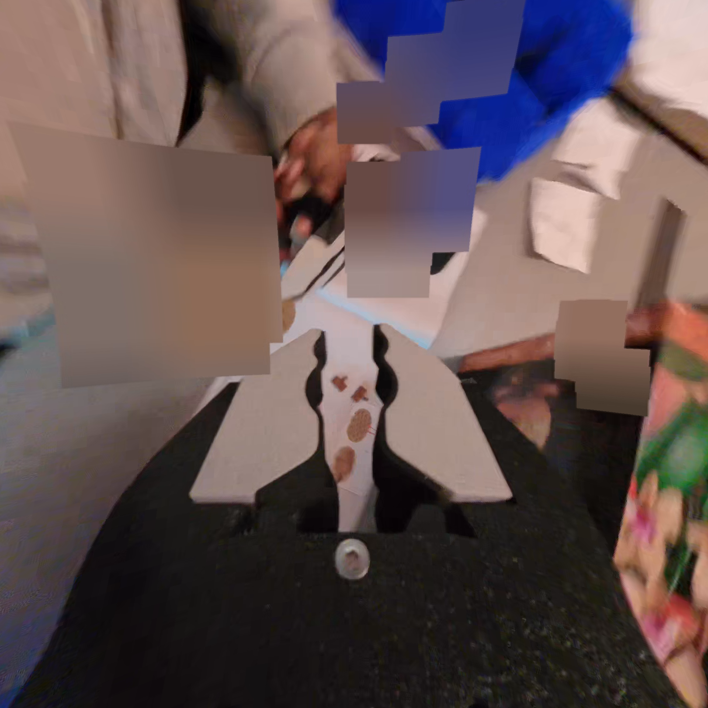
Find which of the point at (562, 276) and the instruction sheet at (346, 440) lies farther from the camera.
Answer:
The point at (562, 276)
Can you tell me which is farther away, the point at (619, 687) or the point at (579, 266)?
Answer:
The point at (579, 266)
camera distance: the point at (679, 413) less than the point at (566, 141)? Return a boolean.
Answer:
True
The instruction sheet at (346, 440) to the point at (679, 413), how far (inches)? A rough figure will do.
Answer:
9 inches
